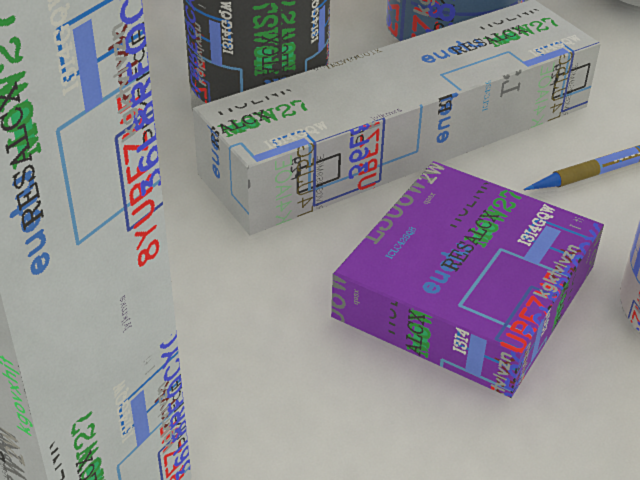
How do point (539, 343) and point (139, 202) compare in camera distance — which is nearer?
point (139, 202)

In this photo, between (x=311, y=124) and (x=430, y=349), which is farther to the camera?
(x=311, y=124)

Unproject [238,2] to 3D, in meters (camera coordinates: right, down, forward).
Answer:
(-0.035, -0.103, 0.461)

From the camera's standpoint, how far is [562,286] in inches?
15.86

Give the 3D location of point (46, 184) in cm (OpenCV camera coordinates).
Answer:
(-6.2, -1.3, 24.0)

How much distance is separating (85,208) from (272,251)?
0.199m

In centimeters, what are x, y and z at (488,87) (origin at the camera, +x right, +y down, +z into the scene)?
(7.7, -6.9, 48.5)

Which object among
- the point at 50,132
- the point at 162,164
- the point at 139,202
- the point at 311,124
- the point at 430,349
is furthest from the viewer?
the point at 162,164

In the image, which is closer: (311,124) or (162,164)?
(311,124)

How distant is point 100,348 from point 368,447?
12.6cm

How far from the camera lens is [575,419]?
1.268 ft

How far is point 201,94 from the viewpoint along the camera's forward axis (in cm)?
50.6

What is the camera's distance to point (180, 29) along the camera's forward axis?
1.923 feet

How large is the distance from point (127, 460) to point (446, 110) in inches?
9.11

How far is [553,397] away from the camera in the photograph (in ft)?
1.293

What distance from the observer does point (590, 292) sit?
1.431 ft

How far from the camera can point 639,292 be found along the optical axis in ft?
1.334

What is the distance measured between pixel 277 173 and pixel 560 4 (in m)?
0.255

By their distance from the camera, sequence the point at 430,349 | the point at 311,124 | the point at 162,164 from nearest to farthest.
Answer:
the point at 430,349
the point at 311,124
the point at 162,164

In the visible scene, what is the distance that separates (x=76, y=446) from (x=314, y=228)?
191 mm

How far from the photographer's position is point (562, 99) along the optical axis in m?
0.521

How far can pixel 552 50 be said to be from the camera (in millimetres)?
504

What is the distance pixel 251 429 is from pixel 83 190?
154mm
